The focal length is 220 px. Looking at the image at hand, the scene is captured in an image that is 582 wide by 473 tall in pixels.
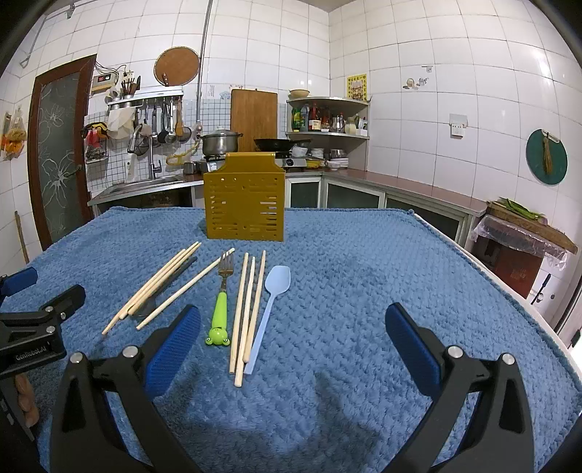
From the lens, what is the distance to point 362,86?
164.4 cm

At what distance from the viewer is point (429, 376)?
5.7 centimetres

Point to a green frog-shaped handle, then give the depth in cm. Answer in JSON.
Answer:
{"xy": [220, 309], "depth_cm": 23.3}

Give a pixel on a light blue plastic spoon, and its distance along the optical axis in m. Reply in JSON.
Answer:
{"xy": [269, 309], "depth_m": 0.244}

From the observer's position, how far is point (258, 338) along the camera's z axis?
205 mm

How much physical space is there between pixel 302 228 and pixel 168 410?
0.427 m

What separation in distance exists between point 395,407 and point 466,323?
16.4 cm

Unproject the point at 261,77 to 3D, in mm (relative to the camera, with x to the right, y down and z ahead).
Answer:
(-262, -1414, 1574)

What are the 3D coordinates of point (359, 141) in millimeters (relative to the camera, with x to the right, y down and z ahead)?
(630, -904, 1867)

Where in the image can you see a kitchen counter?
[400,182]

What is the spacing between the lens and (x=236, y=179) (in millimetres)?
383

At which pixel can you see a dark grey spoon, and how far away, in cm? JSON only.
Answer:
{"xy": [171, 282], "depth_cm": 28.1}

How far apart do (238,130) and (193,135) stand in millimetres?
368

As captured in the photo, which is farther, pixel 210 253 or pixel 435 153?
pixel 435 153

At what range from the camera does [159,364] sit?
2.39 inches

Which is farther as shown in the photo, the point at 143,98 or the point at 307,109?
the point at 307,109

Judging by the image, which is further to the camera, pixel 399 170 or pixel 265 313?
pixel 399 170

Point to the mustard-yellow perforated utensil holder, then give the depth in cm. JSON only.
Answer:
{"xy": [244, 204], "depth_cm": 40.0}

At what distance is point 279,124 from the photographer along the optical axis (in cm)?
184.5

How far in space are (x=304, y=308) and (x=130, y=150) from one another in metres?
1.389

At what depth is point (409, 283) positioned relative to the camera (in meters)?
0.304

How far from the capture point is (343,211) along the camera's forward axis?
634mm
